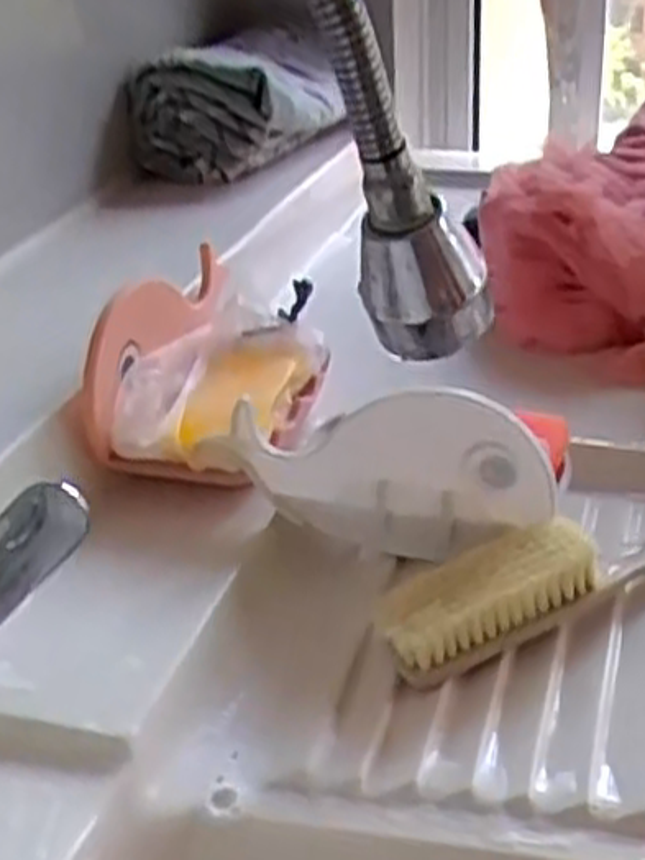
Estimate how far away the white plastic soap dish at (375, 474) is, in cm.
50.9
